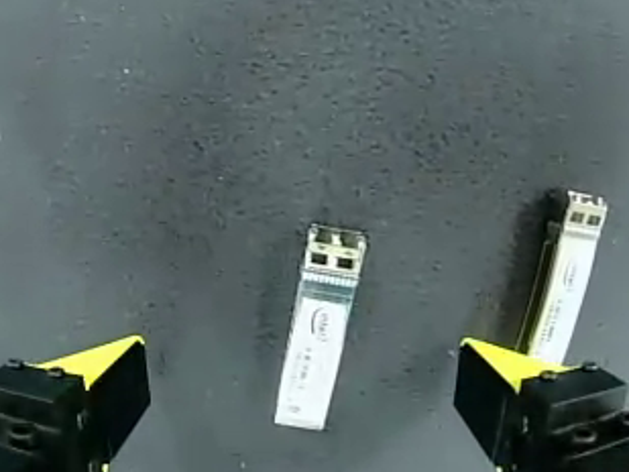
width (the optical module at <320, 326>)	1.4 centimeters.
